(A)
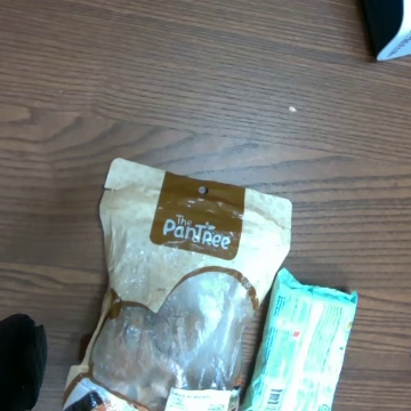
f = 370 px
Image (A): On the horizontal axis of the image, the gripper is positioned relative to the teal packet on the left.
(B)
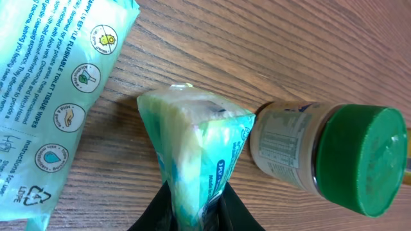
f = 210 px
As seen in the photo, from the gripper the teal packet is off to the left.
